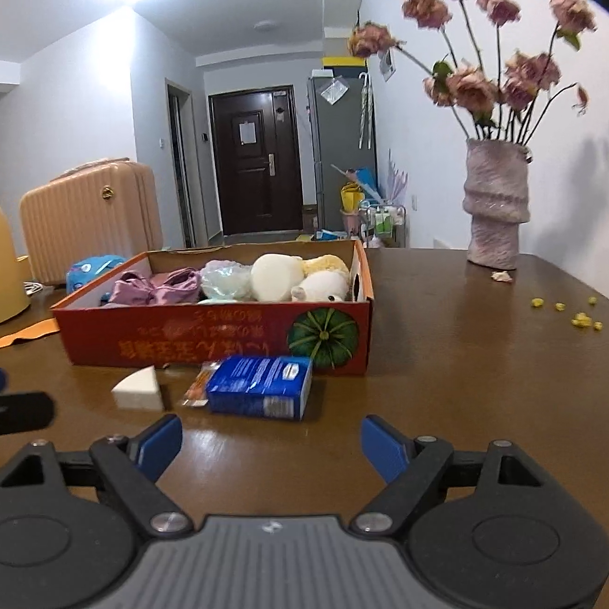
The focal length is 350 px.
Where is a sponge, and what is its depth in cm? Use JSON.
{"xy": [137, 392], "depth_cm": 26.6}
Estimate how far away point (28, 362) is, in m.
0.37
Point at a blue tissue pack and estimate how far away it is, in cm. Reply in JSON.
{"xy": [271, 388], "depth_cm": 24.7}
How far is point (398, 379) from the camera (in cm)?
28.4
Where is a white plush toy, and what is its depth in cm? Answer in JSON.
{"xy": [323, 286], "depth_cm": 37.0}
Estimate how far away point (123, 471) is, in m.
0.07
